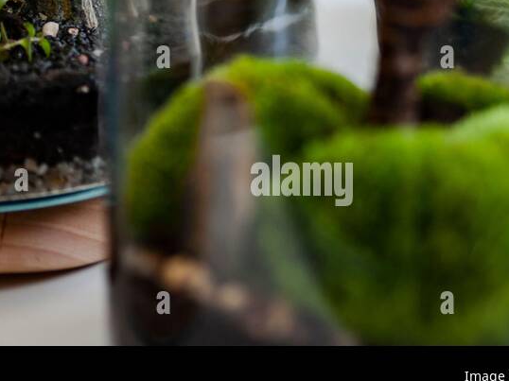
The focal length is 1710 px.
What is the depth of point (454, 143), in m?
0.46
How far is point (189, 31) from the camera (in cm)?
56.8
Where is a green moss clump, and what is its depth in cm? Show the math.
Pixel: (275, 111)
Opposite edges: (125, 192), (337, 74)
Size in pixels = √((337 - 125)² + (192 - 74)²) = 243 px
True size ≈ 7.0 cm
Depth = focal length × true size / size in pixels = 1710 × 7.0 / 243 = 49.3 cm
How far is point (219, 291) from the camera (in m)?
0.47
